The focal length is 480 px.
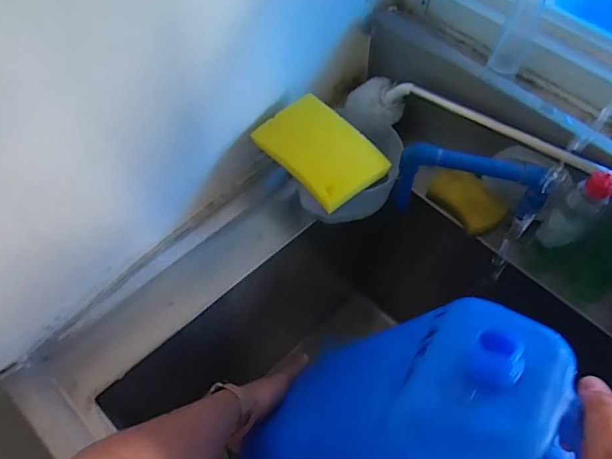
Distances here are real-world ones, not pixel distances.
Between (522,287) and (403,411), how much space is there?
351 millimetres

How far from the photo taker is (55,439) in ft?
1.609

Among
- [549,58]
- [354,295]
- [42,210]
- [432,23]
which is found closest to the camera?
[42,210]

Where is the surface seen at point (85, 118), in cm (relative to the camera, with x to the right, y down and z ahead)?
(-18.9, -9.5, 43.2)

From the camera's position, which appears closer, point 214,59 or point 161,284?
point 214,59

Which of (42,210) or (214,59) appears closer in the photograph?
(42,210)

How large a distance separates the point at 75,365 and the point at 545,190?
57.1 cm

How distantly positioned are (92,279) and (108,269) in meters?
0.020

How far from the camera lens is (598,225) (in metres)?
0.514

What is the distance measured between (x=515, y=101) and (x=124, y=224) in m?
0.476

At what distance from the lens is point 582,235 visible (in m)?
0.533

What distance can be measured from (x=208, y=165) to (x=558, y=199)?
1.368ft

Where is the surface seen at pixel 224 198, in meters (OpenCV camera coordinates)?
(-0.107, -0.041, 0.648)

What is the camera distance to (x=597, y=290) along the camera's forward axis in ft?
1.842

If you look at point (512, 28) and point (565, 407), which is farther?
point (512, 28)

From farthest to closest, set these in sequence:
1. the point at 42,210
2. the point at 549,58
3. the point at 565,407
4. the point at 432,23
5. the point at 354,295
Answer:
1. the point at 354,295
2. the point at 432,23
3. the point at 549,58
4. the point at 42,210
5. the point at 565,407

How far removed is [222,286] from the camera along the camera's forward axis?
0.592 metres

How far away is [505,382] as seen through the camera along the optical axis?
1.041ft

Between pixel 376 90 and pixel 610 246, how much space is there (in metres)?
0.361

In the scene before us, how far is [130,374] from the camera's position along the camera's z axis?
20.99 inches

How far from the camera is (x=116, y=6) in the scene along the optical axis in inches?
15.57

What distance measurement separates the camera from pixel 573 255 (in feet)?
1.833

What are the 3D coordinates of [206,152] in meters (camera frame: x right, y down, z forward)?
(-0.115, -0.090, 0.576)
